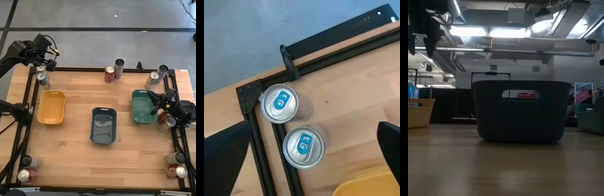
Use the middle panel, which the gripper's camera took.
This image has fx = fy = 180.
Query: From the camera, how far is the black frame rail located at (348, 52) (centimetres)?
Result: 34.7
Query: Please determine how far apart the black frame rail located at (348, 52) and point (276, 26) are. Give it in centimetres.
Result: 112.1
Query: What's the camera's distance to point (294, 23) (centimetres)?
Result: 130.6
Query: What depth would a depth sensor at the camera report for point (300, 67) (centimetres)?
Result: 35.9
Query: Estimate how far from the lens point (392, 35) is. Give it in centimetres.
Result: 33.2
